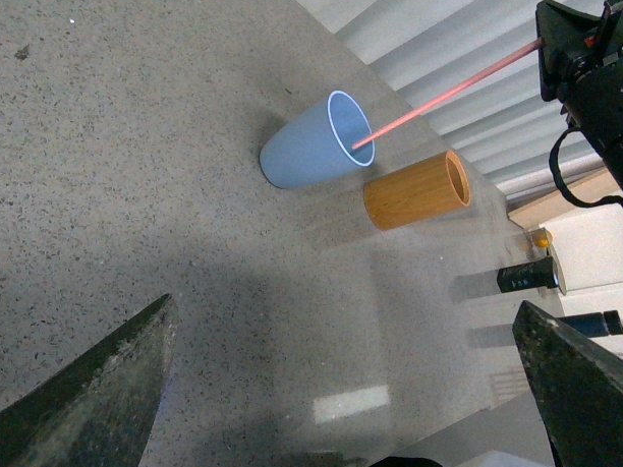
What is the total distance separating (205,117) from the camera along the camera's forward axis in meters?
0.385

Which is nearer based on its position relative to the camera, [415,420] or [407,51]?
[415,420]

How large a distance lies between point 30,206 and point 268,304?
209 millimetres

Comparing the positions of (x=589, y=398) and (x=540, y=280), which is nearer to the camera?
(x=589, y=398)

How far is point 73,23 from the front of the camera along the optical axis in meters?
0.301

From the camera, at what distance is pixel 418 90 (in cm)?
86.1

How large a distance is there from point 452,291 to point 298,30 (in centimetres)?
52.5

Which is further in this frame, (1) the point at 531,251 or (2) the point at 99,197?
(1) the point at 531,251

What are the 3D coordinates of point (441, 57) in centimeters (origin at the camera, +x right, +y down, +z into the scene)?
(24.5, -33.5, 77.7)

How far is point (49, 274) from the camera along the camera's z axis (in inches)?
9.46

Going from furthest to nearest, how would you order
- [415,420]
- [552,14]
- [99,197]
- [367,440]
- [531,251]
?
[531,251], [415,420], [367,440], [552,14], [99,197]

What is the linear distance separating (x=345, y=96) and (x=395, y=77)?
1.550 feet

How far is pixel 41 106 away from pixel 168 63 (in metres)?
0.132

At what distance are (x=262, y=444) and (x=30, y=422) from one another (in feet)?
1.000

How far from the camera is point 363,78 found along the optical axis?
733mm

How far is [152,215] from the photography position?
1.016ft

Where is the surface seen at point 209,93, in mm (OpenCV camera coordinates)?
(-102, -138, 398)

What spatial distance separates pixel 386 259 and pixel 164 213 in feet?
1.175

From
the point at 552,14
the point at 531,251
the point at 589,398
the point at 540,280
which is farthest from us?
the point at 531,251

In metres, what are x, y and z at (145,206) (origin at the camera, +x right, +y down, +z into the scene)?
(-0.129, -0.021, 0.307)

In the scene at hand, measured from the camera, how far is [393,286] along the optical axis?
1.922 ft

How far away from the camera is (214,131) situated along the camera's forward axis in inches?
15.33

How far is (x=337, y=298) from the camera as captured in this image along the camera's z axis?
1.548 ft
